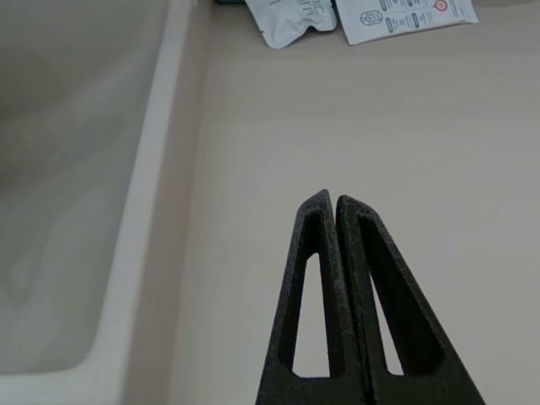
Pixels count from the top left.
distance from camera to the spot at (445, 2)? Use meters. A rough figure will do. Number only. 0.43
Can you tell how far the spot at (259, 250) is from the camera? Use meters. A rough figure will do. Number only. 0.30
Camera-to-worktop at (509, 182) range? Use meters. A rough figure will do. Number only. 0.32
Okay, the spot at (172, 159) versus the spot at (214, 131): which one's closer to the camera? spot at (172, 159)
Using depth, how far is the worktop at (509, 182) from the spot at (259, 250)? Use meters. A rough figure will do. Number only. 0.16
Quick one: depth of the spot at (453, 6)? Use meters. A rough figure will do. Number only. 0.43
What's nearer the camera in this picture, the spot at (430, 246) or the spot at (55, 222)? spot at (430, 246)
